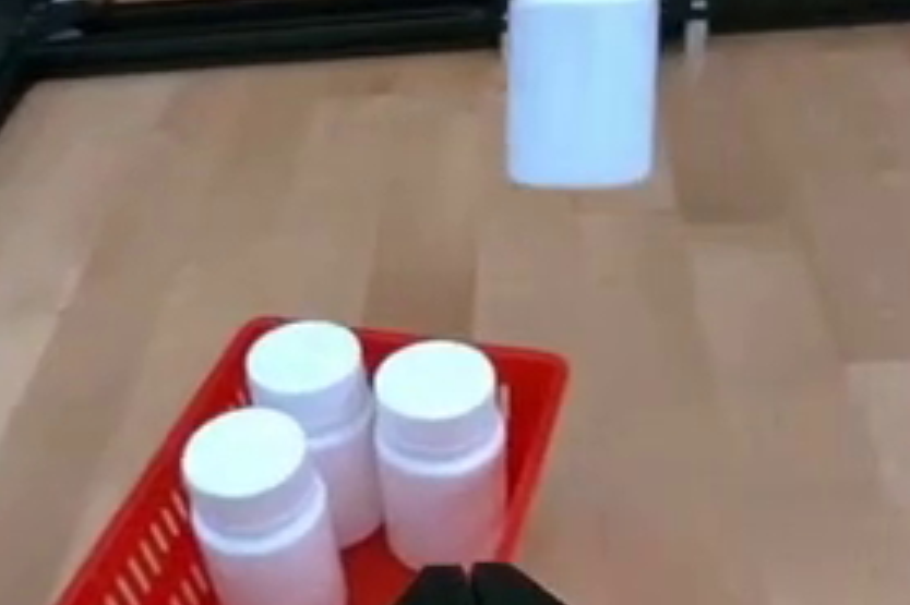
- the white cap @ (436,380) grip opening: 0.03 m
- the white cap @ (436,380) ↔ the white pill bottle @ (581,11) distance: 0.11 m
- the white pill bottle @ (581,11) z distance from camera: 0.28 m
- camera-to-white cap @ (436,380) distance: 0.32 m
